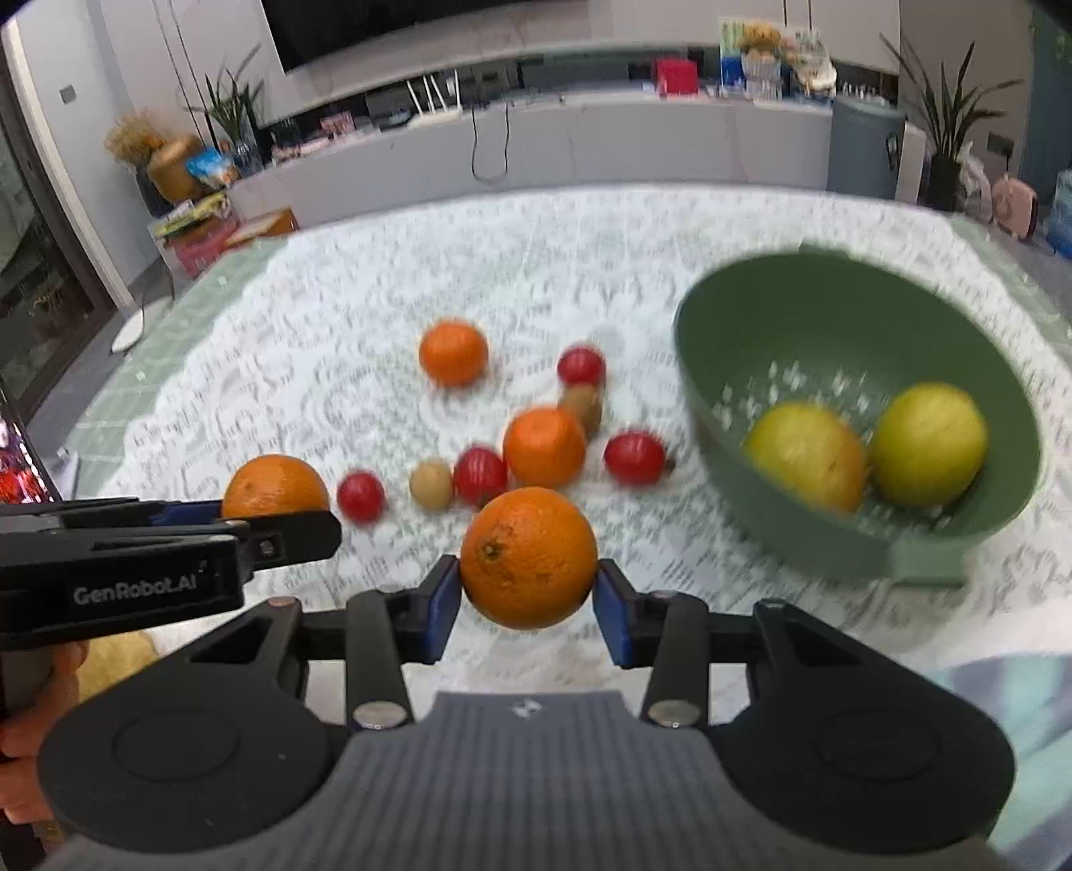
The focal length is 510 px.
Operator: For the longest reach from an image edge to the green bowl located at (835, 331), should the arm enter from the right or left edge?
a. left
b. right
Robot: a.
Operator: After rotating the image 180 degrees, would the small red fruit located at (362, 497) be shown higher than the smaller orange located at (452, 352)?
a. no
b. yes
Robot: b.
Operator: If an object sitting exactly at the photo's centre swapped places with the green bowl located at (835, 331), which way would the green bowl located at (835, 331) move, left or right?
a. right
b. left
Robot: b.
